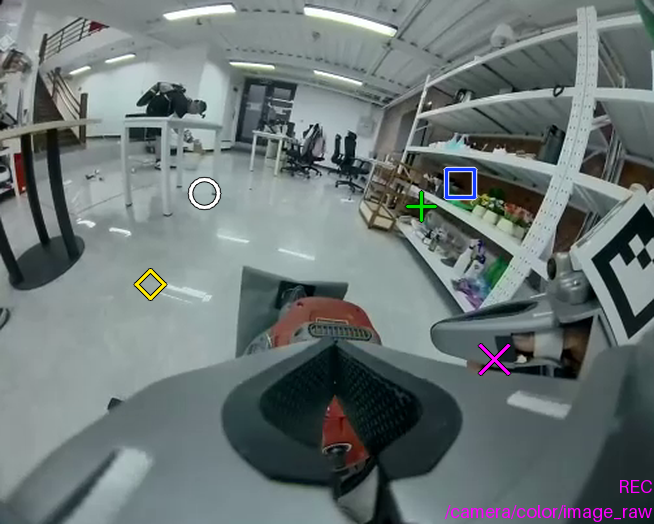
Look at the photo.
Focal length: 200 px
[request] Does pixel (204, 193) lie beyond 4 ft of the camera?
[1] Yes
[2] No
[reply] 1
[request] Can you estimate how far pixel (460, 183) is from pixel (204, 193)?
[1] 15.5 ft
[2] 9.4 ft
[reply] 2
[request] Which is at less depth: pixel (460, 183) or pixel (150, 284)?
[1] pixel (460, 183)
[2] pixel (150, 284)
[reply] 2
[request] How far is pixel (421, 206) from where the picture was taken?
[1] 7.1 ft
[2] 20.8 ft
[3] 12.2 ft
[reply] 1
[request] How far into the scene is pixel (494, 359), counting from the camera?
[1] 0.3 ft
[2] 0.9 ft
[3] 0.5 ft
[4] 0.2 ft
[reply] 1
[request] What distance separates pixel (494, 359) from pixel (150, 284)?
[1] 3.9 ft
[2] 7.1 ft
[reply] 1
